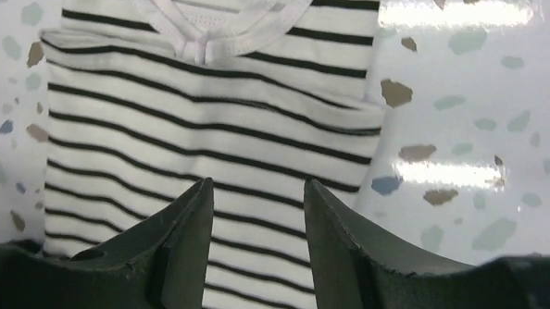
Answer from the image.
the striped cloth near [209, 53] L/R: left
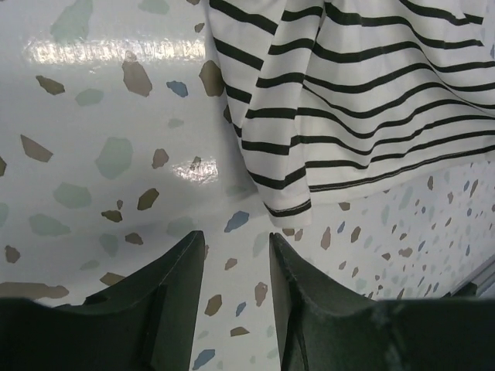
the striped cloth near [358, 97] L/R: right
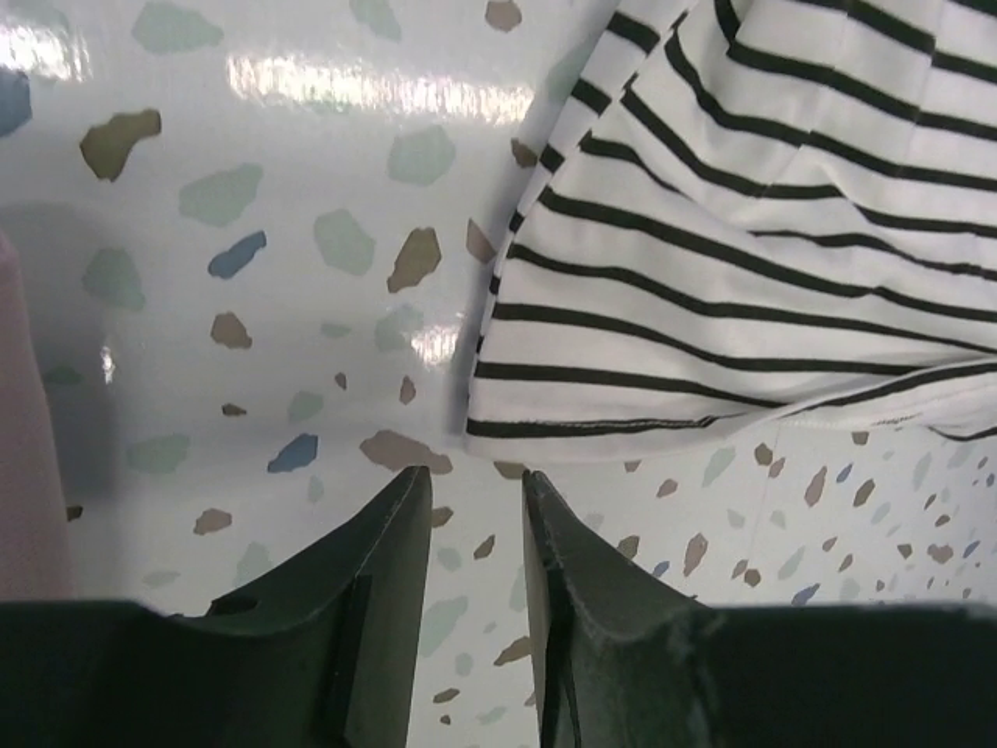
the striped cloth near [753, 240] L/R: right
